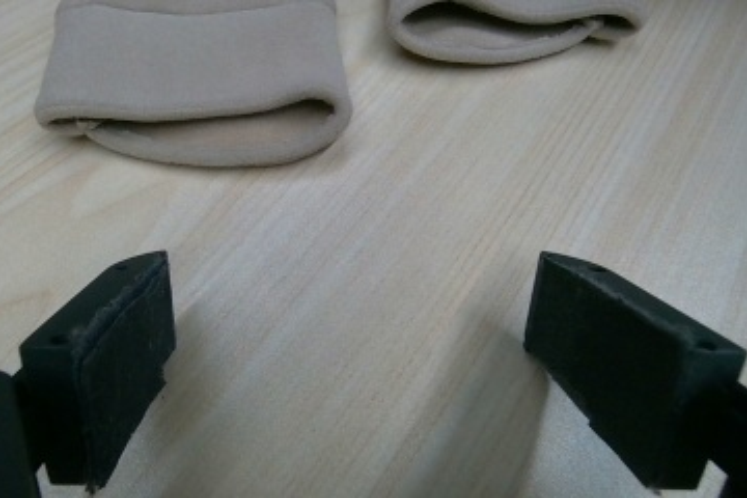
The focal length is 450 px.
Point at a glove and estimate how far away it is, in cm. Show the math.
Location: (194, 81)
Edges: (42, 83), (345, 83)
Span in pixels = 345 − 42 = 303 px
Physical span ≈ 8.8 cm
Distance from the camera = focal length × physical span / span in pixels = 450 × 8.8 / 303 = 13.1 cm
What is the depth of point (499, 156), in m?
0.130
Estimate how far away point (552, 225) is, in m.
0.119
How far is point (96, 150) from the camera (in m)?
0.131
